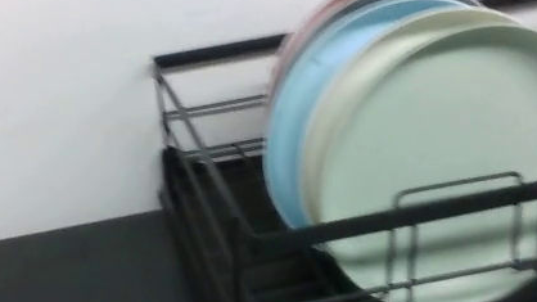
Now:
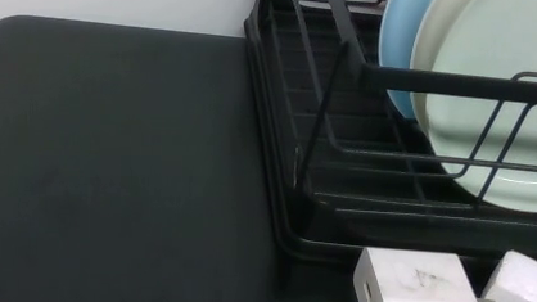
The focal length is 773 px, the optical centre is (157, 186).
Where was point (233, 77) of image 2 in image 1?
[159, 252]
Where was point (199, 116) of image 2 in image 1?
out of view
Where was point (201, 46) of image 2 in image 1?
[122, 230]
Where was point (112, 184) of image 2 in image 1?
out of view
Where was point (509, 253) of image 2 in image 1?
out of view
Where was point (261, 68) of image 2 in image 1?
[181, 237]
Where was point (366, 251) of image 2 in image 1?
out of view
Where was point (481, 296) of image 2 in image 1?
out of view
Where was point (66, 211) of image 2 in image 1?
out of view
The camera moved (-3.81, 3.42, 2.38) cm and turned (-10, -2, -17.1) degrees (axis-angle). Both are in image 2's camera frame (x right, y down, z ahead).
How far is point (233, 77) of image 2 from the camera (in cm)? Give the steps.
In image 1: (159, 252)
Lens distortion: small
Corrected for the turn = (159, 252) rotated by (10, 2, 17.1) degrees = (186, 120)
Parallax in x = 186 - 233 = -47 px
Pixels from centre = 186 - 157 = 29 px
Depth = (focal length × move right - pixels from centre × move ahead) / parallax = (773 × (-3.81) - 29 × 2.38) / (-47) = (-2945.13 - 69.02) / (-47) = -3014.15 / (-47) = 64.1 cm
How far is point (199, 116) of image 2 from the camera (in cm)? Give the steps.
In image 1: out of view, so can't triangulate
Estimated depth ≈ 60.1 cm
